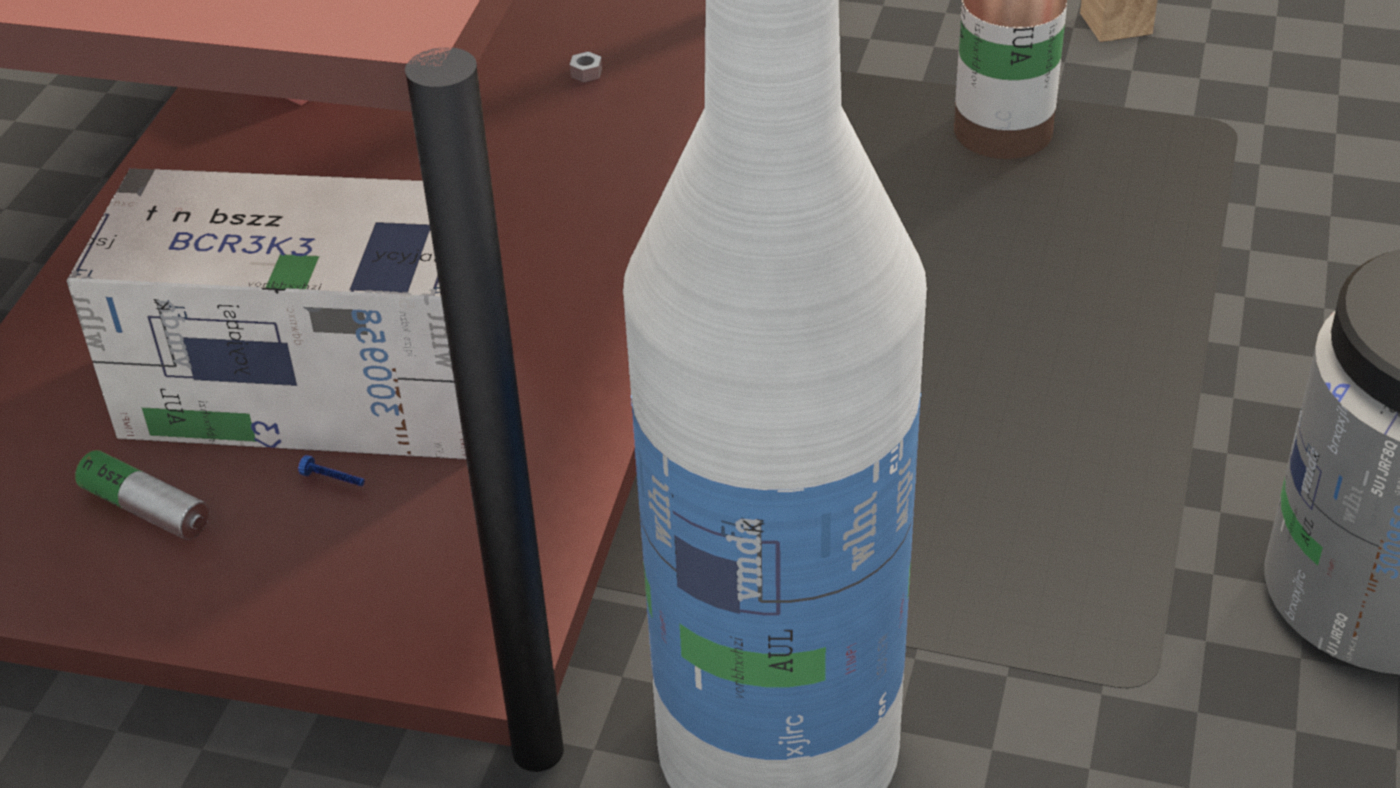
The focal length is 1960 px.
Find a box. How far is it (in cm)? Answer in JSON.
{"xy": [269, 314], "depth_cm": 66.2}
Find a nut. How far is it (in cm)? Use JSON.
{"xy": [585, 67], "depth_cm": 87.1}
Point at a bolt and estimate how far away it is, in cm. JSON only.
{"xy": [311, 467], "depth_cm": 69.1}
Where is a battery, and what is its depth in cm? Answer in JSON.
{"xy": [142, 494], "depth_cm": 67.2}
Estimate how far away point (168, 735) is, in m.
0.63
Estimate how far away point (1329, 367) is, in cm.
58.5
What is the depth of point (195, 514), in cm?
66.9
